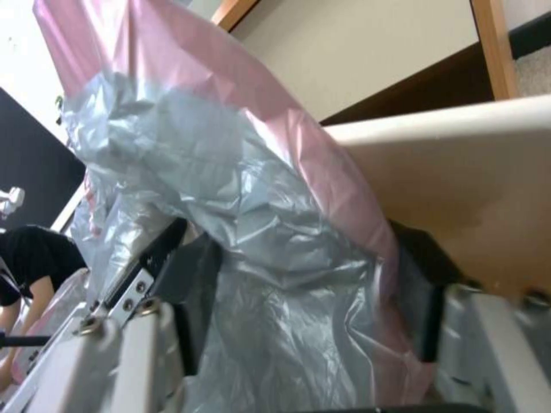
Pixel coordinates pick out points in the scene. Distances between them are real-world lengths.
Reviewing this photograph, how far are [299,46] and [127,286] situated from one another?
0.29 m

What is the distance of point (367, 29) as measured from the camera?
315 millimetres

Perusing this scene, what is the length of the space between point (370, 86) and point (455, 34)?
0.320 feet

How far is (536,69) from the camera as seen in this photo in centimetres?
55.0

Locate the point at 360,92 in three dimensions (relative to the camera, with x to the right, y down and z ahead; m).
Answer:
(0.110, -0.113, 0.369)

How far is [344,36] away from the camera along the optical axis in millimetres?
329

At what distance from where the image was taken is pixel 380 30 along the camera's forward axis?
31.0 centimetres

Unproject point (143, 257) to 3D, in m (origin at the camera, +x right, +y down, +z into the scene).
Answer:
(-0.080, 0.023, 0.168)

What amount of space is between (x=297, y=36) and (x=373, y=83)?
0.349 feet

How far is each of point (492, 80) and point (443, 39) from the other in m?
0.06

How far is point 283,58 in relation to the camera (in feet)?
1.22

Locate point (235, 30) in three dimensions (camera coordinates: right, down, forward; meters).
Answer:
(-0.054, -0.172, 0.363)

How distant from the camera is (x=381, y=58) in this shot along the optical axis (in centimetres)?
33.1

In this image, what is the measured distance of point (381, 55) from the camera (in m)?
0.33

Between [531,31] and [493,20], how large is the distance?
442 millimetres

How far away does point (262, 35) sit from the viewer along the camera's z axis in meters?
0.36

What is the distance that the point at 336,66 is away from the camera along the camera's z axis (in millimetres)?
357

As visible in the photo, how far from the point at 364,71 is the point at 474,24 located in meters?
0.11
